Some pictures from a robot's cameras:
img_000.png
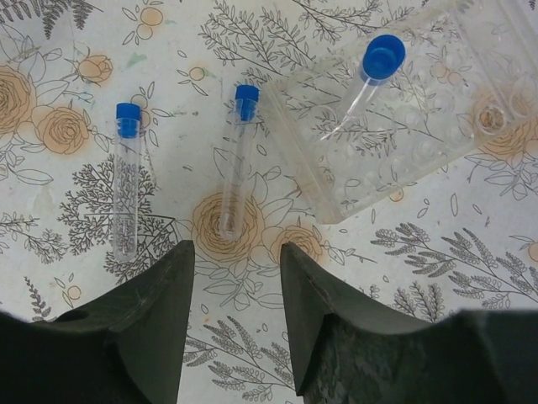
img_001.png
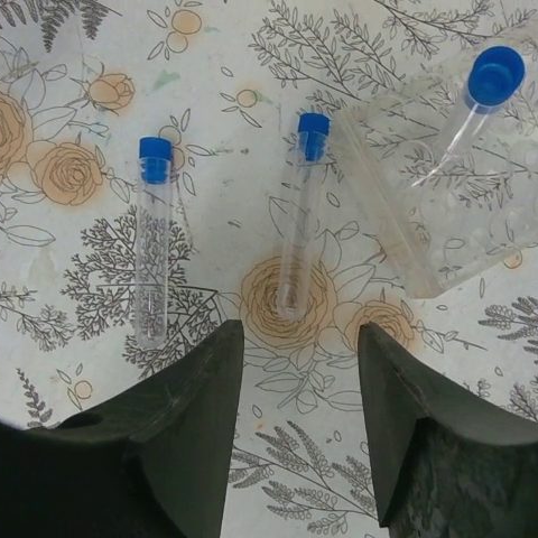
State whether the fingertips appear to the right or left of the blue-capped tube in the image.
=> right
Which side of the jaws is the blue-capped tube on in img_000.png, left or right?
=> left
